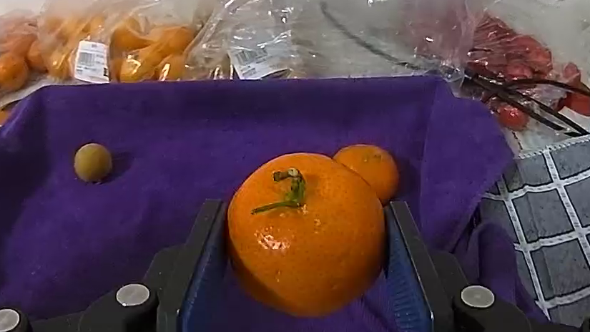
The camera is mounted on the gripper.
If an ultrasonic sensor beside the lens pinged both, which echo would return last: the small orange located at (374, 164) or the round orange located at (306, 251)? Return JSON. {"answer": "the small orange"}
To tow the purple towel located at (40, 241) toward the nearer side edge of the picture, do you pull it right? Return JSON. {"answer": "no"}
Subtracting the camera distance of the small orange located at (374, 164) from that of the round orange located at (306, 251), is the result positive or negative? Return JSON. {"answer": "negative"}
